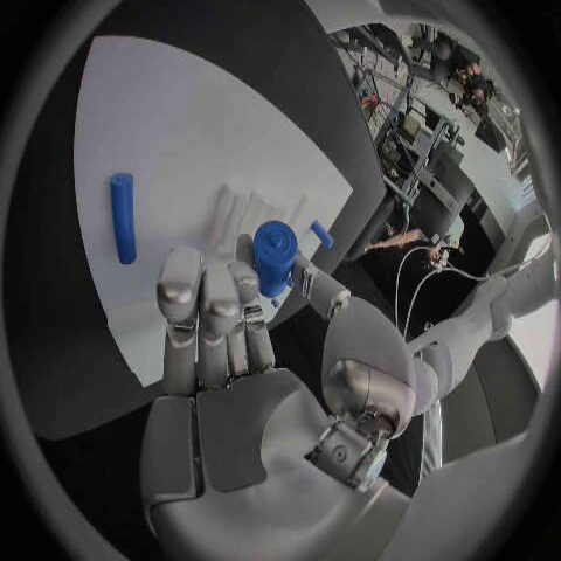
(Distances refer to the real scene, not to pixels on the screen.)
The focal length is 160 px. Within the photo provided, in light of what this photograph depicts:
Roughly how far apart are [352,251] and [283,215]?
1427 mm

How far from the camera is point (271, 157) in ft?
0.417

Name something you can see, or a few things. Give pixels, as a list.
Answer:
- blue peg [122, 217]
- short blue cylinder [274, 256]

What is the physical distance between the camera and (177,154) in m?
0.079

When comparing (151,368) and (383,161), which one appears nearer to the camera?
(151,368)

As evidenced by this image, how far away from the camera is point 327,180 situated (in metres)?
0.202

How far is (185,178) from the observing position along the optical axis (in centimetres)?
9.3

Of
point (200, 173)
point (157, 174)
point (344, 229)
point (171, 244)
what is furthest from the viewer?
point (344, 229)

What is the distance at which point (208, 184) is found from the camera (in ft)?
0.356

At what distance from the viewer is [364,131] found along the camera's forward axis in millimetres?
175

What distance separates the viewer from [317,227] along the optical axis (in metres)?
0.238

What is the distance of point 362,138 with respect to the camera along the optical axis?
0.185 metres

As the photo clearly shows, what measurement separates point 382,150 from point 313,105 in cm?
121.0

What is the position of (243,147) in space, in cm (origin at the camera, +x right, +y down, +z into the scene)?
(-2.6, -8.3, 10.6)

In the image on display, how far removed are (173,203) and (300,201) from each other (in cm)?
15.1

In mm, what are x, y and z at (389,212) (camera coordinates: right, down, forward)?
(1069, -507, 1198)

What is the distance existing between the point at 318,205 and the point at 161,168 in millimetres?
209

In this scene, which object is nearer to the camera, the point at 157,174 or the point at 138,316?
the point at 157,174
